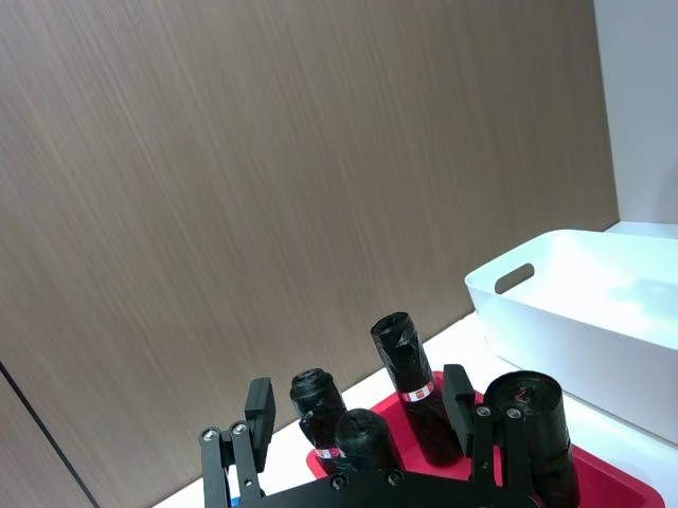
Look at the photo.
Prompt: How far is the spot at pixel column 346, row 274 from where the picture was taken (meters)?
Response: Roughly 0.594 m from the viewpoint.

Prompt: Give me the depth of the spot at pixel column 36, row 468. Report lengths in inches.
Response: Close to 17.9 in.

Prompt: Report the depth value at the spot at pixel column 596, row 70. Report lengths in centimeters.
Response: I'd say 76.5 cm.

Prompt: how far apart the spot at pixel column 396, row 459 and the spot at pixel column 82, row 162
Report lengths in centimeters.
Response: Around 42.4 cm, point to point.

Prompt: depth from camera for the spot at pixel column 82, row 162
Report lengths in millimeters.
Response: Close to 441 mm.

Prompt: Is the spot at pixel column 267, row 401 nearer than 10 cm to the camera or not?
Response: Nope

